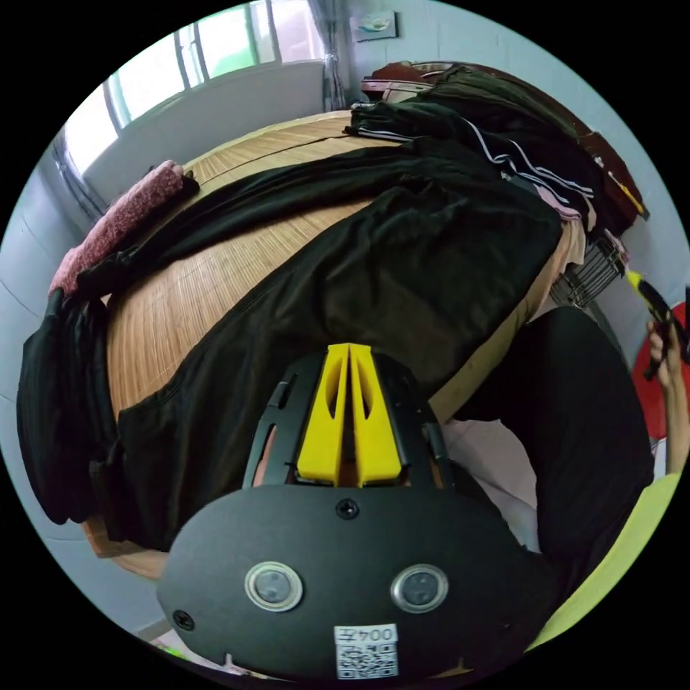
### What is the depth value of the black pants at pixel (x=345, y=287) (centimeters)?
Its depth is about 20.3 centimeters.

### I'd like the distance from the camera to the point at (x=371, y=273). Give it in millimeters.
208 millimeters or so.

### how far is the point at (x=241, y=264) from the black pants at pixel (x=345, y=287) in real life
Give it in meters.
About 0.159 meters apart.

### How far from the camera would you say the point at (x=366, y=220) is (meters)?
About 0.240 meters.

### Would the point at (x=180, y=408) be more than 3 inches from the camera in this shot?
yep

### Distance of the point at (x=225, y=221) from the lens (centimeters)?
That's 27.6 centimeters.

